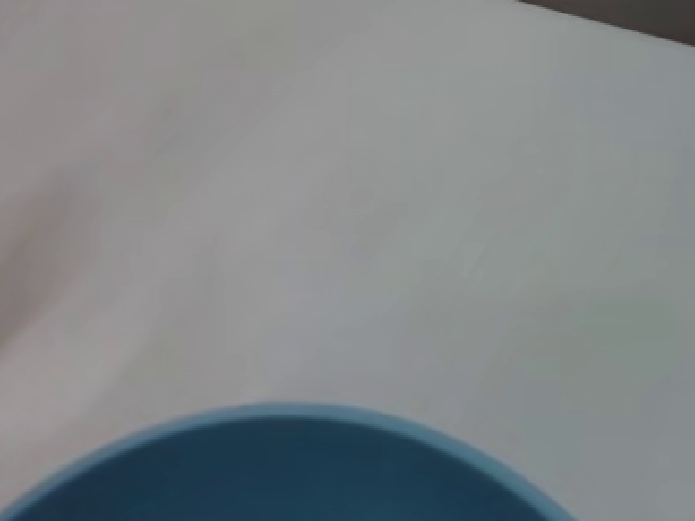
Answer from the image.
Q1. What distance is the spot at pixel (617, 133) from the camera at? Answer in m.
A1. Approximately 0.468 m.

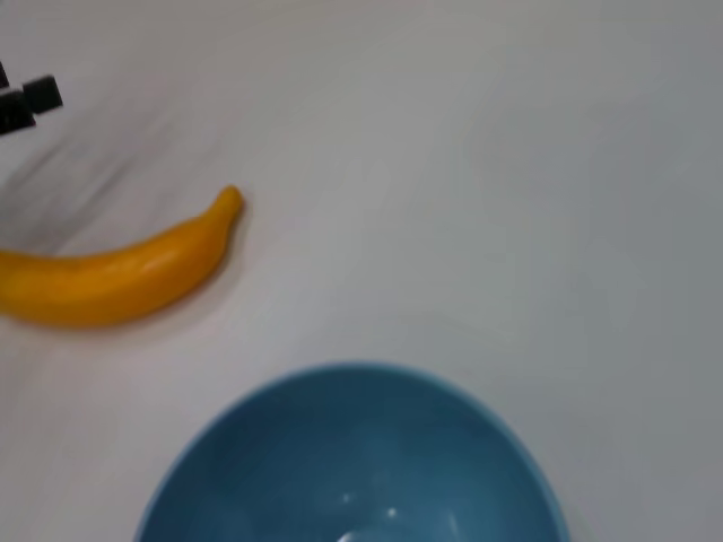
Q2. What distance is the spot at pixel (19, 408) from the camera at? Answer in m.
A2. Approximately 0.370 m.

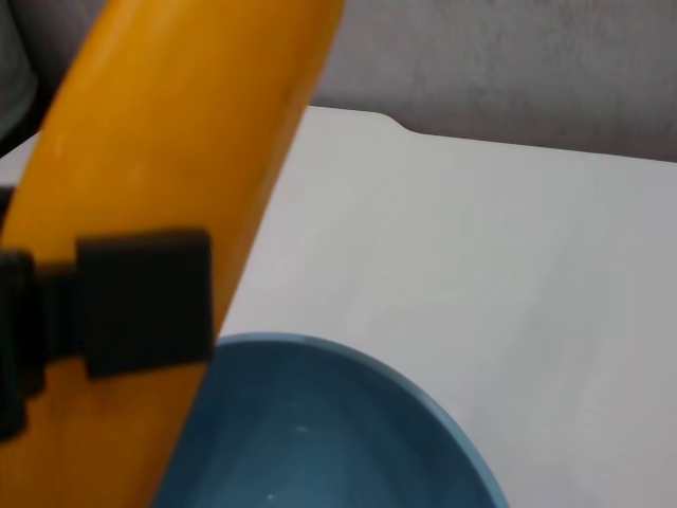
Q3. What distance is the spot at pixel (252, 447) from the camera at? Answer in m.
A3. Approximately 0.289 m.

